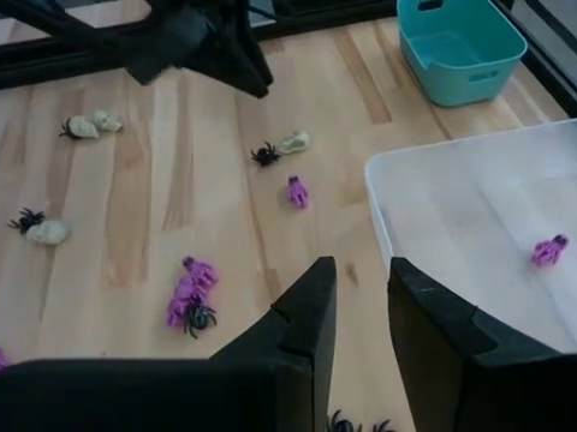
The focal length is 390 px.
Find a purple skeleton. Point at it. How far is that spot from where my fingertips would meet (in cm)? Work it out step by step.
Where the fingertips would meet: at (368, 283), depth ≈ 10.9 cm
Purple skeleton: at (548, 250), depth ≈ 31.5 cm
Forward = object depth - fingertip depth = 31.5 - 10.9 = 20.6 cm
Right of the fingertips ≈ 16.7 cm
Down from the fingertips ≈ 0.9 cm
Distance = sqrt(forward^2 + right^2 + down^2) = sqrt(20.6^2 + 16.7^2 + 0.9^2) = 26.5 cm
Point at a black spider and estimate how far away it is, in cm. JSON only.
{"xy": [266, 156], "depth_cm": 40.3}
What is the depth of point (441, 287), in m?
0.087
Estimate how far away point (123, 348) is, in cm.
30.4
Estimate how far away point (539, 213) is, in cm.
34.9
